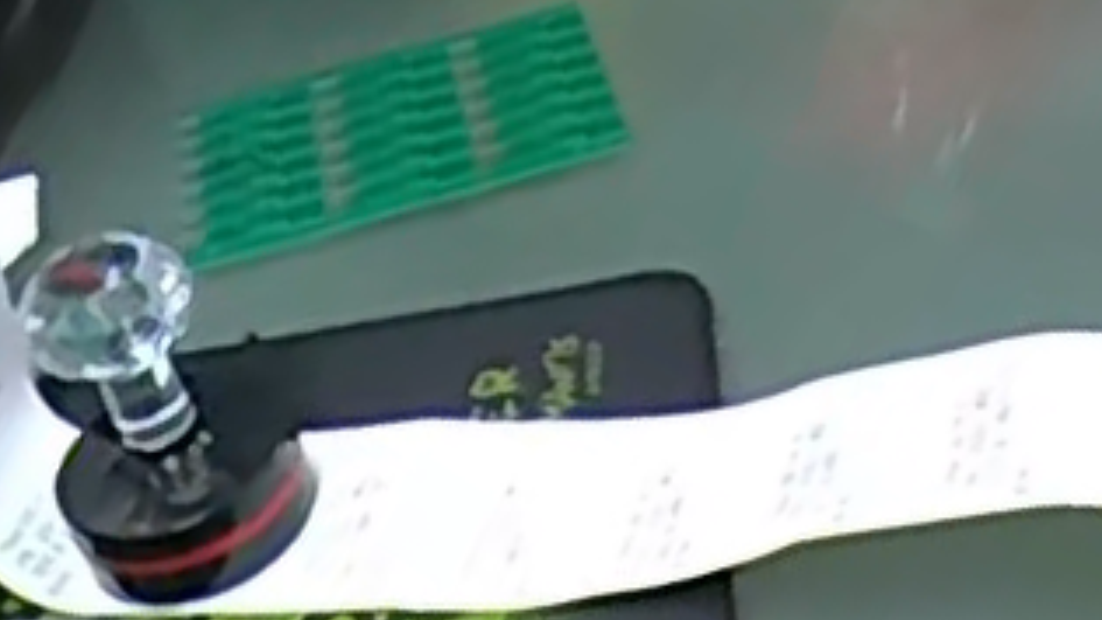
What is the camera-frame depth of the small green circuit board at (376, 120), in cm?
57.8
